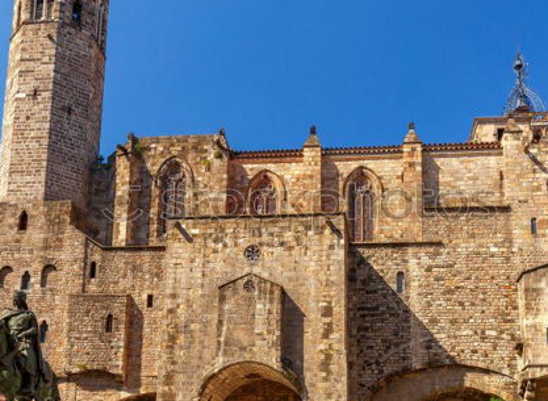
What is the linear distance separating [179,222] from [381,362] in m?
8.53

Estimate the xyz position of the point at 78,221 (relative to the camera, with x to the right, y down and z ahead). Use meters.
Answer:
(-7.61, 0.82, 42.66)

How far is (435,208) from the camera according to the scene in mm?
40335

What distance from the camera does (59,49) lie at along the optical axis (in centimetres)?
4517

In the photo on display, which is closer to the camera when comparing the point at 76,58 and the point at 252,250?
the point at 252,250

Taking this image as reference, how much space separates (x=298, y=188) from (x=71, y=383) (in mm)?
11684

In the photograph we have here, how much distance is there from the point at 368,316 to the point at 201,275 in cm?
618

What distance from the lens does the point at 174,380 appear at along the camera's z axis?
35.8 metres

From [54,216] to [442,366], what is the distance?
619 inches

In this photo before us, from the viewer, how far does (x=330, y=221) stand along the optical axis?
37.1 m

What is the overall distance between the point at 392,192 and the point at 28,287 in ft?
47.6

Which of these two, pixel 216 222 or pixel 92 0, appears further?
pixel 92 0

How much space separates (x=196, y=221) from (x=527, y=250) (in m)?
11.9

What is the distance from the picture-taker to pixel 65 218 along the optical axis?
41826 millimetres

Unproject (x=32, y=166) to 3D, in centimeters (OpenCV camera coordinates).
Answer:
(-960, -136, 4360)

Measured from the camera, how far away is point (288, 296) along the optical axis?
3623cm

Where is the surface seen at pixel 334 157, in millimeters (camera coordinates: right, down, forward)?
(2434, -1745, 43902)

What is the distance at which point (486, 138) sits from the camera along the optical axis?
53468mm

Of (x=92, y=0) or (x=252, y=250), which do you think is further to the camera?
(x=92, y=0)

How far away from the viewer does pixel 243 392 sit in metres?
39.4
